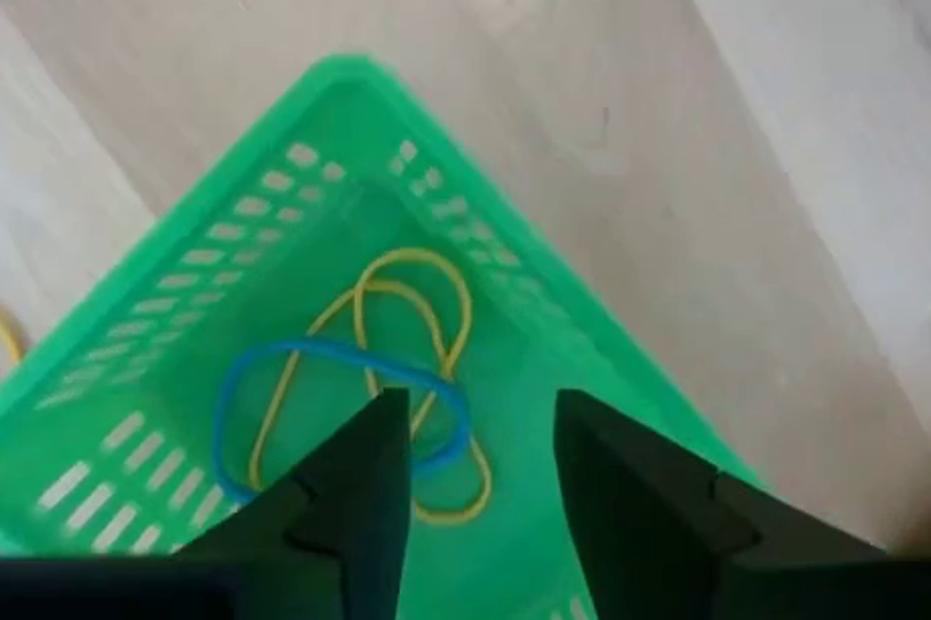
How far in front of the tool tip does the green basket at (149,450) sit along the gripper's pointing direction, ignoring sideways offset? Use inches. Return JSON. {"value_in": 1.6}
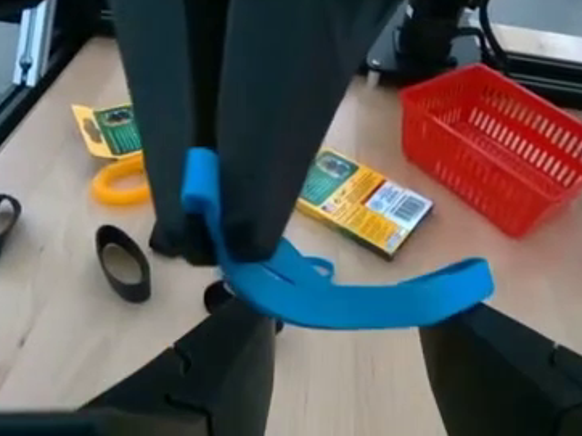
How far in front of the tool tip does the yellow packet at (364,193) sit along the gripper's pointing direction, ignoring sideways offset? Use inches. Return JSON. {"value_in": 11.1}
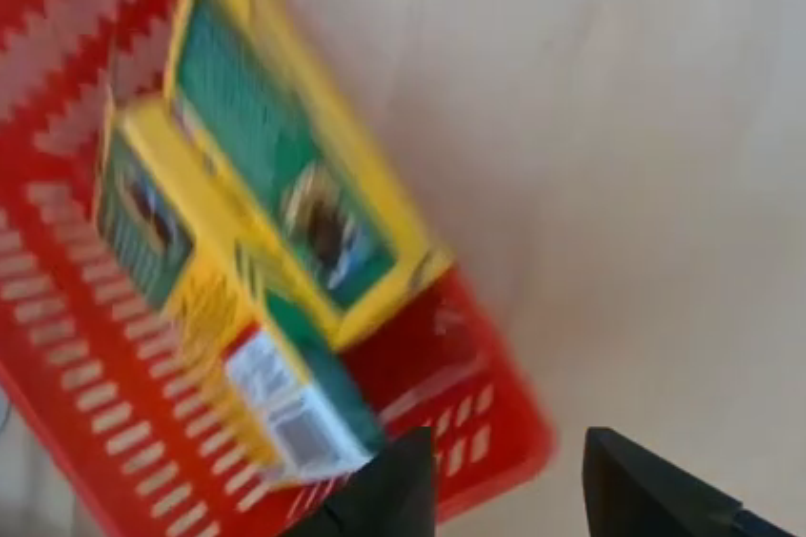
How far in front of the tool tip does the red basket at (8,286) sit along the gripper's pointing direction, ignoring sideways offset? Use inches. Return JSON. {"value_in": 2.4}
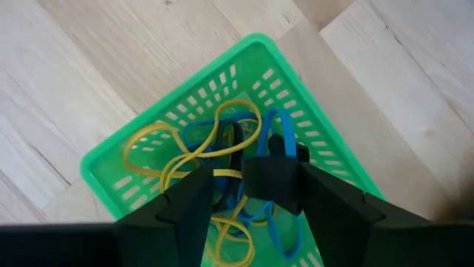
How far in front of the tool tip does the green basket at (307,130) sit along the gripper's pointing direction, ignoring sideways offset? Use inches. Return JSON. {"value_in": 1.3}
